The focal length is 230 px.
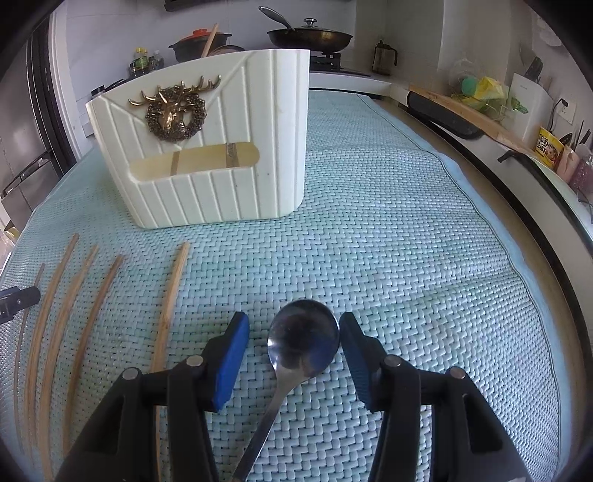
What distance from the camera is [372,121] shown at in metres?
0.354

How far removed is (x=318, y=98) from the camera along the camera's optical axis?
0.450 metres

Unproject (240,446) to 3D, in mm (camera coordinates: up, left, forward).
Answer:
(-94, 26, 81)

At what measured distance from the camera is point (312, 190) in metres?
0.205

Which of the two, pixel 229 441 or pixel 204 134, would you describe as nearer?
pixel 229 441

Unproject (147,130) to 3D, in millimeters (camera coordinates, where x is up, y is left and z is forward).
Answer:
(77, 89, 102)

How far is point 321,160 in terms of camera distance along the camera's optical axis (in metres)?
0.240

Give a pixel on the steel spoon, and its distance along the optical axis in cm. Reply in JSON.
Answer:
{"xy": [302, 343], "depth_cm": 10.3}

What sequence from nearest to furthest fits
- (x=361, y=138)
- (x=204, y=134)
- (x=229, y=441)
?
1. (x=229, y=441)
2. (x=204, y=134)
3. (x=361, y=138)

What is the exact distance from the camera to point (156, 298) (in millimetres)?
131

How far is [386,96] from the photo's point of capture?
20.28 inches

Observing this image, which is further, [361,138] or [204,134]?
[361,138]

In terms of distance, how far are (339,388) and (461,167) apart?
357 mm

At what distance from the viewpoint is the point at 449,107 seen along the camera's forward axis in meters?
0.303

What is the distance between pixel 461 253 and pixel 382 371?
0.150 meters

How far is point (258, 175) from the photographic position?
5.61 inches

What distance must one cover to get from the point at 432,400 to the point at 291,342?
2.72 inches

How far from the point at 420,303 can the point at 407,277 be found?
22 millimetres
